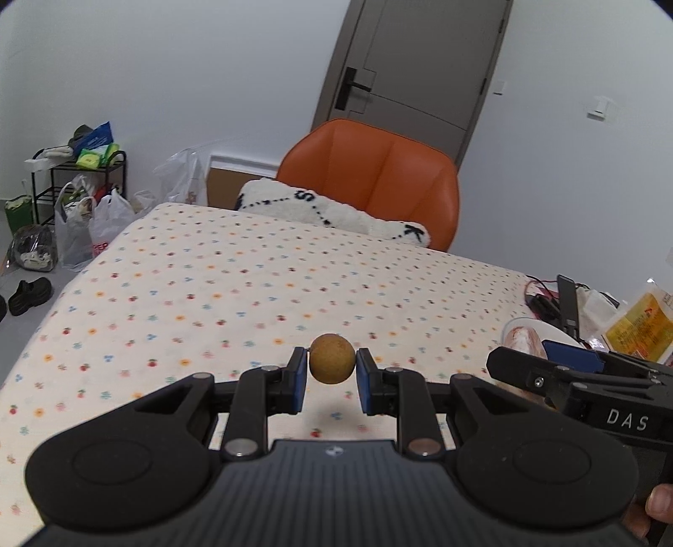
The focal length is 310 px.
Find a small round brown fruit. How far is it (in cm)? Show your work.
Location: (330, 352)
Opposite edges: (332, 333), (332, 383)
Size in pixels = 383 - 333 = 50 px
Actual size: about 2.5 cm
Depth = focal length * actual size / size in pixels = 310 * 2.5 / 50 = 15.5 cm
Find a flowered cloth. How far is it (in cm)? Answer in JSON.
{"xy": [218, 291], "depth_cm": 29.3}
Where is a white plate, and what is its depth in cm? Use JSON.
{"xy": [545, 331], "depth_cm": 33.5}
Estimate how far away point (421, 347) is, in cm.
30.4
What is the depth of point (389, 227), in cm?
73.3
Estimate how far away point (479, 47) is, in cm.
126.1
